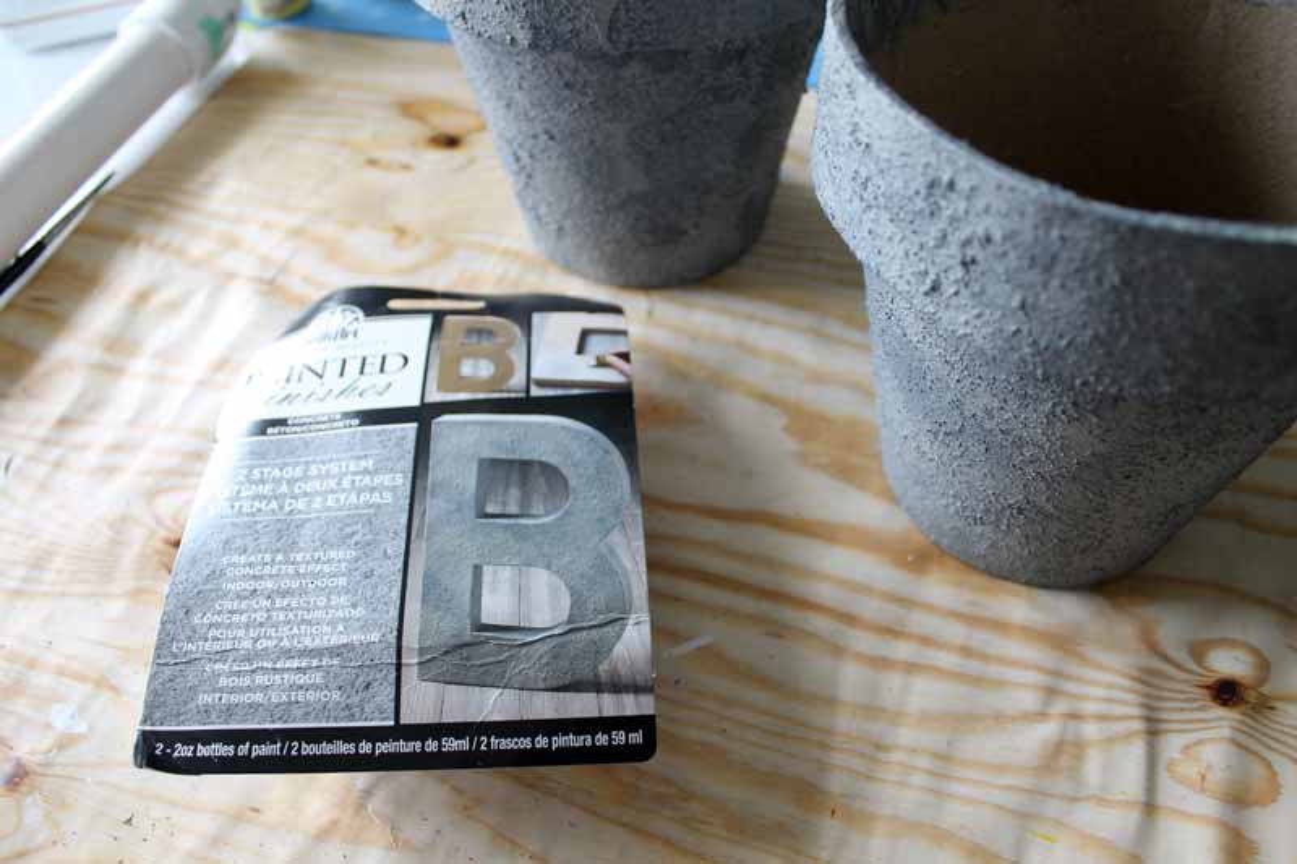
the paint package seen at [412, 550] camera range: 17.2 inches
